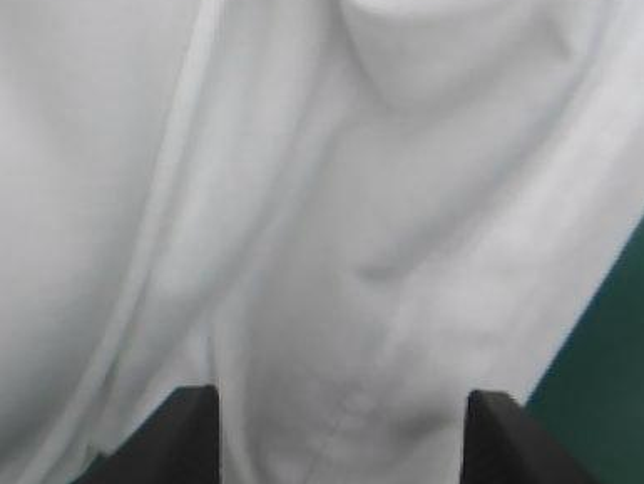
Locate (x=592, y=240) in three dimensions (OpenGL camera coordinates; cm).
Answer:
(4.4, 0.0, -13.3)

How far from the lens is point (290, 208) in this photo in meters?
0.141

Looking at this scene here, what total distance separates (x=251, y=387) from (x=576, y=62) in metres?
0.077

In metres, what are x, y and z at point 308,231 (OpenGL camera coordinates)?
(-0.002, 0.002, -0.140)

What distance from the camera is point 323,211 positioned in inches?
5.44

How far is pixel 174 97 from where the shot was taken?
134 mm

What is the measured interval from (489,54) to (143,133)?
0.056 meters

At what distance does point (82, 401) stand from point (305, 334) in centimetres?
4.2

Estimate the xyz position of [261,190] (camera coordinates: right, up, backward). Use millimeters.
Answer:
(-10, 9, -138)

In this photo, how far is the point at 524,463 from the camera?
0.096 meters

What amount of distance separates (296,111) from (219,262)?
0.029 m

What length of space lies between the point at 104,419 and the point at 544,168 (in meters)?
0.089

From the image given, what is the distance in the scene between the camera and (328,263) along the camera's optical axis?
0.451 ft

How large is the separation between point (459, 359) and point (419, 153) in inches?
1.38

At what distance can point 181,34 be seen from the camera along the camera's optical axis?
13.2 centimetres

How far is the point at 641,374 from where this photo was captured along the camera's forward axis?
5.45 inches

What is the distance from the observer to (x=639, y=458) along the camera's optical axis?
0.465 feet

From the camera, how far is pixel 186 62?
5.22 inches
